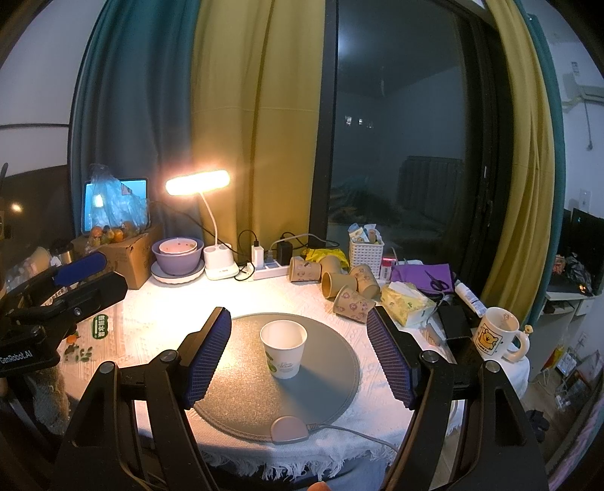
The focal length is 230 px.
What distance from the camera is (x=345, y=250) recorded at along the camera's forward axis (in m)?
0.821

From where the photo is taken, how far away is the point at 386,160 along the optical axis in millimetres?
906

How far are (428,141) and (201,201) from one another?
1020 mm

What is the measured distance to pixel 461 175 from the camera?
3.023 feet

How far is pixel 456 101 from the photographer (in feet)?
2.618

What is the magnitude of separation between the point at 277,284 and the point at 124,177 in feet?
2.048

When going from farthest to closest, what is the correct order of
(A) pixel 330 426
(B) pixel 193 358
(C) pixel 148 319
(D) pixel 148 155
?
(D) pixel 148 155, (C) pixel 148 319, (A) pixel 330 426, (B) pixel 193 358

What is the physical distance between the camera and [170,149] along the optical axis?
0.587 metres

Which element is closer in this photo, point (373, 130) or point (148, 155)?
point (148, 155)

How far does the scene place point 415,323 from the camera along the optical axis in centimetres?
47.3

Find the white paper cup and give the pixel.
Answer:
[284,348]

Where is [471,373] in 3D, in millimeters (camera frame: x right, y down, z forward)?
(67, 48, 62)

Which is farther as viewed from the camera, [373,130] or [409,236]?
[409,236]

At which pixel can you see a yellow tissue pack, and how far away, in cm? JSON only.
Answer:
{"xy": [406, 304], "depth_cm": 47.4}

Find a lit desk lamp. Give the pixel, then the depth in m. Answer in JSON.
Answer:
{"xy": [198, 183], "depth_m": 0.494}

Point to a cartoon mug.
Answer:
(498,332)

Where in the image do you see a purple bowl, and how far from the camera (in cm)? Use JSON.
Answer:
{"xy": [176, 259], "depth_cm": 58.2}

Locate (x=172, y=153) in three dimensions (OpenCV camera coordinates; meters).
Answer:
(-0.384, -0.291, 0.589)

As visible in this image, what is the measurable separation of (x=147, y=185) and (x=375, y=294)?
30.43 inches

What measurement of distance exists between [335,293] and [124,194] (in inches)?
26.77

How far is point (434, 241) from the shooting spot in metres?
1.088

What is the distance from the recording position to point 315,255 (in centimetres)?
71.5

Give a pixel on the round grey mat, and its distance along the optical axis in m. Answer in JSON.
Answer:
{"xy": [332, 382], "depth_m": 0.341}
